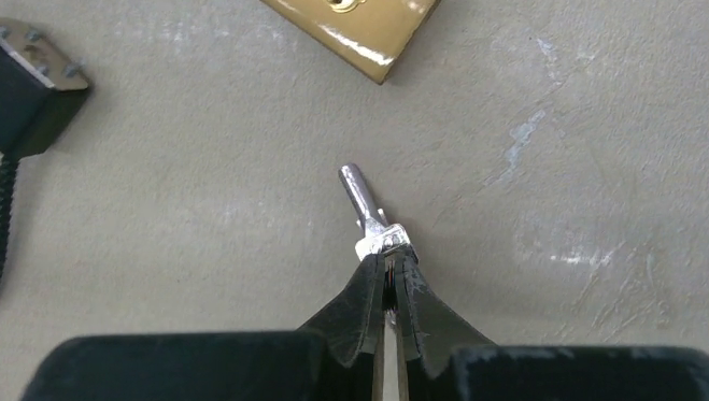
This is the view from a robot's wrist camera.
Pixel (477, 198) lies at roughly 16cm from the camera.
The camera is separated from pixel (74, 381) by 3cm.
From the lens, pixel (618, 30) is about 13cm away.
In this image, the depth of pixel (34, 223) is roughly 19cm.
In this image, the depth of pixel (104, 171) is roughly 18cm.
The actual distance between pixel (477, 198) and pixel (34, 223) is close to 16cm.
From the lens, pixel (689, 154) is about 14cm away.
